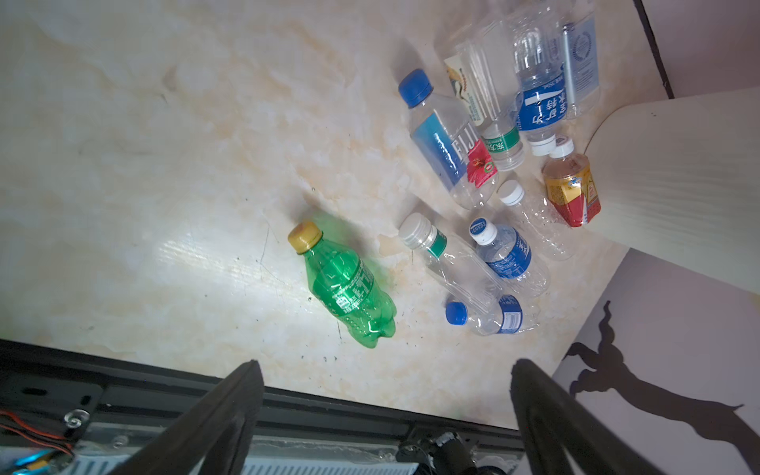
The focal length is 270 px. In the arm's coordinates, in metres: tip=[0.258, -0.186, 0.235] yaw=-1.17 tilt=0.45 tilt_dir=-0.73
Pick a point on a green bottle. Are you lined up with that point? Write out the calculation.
Green bottle: pixel (341, 281)
Where the gripper would land: (305, 230)
Gap right in the picture ~ 0.029 m
Gap up in the picture ~ -0.048 m
Picture right, in the arm's axes = (cos(yaw), sin(yaw)) = (cos(-1.17), sin(-1.17)) = (0.390, -0.921)
Picture up, in the arm's axes = (-sin(yaw), cos(yaw)) = (0.921, 0.390)
Move = gap right * picture right + gap up * picture up = 0.029 * (0.390, -0.921) + (-0.048) * (0.921, 0.390) = (-0.033, -0.045) m
New position = tip + move = (0.258, -0.186) + (-0.033, -0.045) = (0.225, -0.231) m
Length of the move = sqrt((-0.033)**2 + (-0.045)**2) = 0.056 m
Lined up (within 0.02 m)? 0.056 >= 0.02, so no
